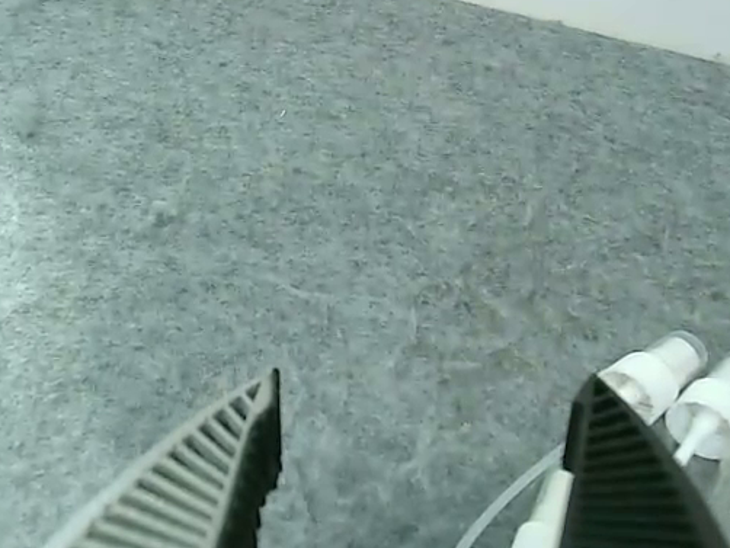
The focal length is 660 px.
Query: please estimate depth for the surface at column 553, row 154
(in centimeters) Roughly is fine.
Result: 27 cm
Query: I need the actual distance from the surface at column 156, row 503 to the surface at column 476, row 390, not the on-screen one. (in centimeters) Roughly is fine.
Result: 13 cm
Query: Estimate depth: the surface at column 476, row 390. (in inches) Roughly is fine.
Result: 8 in
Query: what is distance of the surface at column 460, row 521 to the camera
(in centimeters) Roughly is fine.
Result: 18 cm
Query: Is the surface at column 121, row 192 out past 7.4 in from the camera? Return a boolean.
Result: true
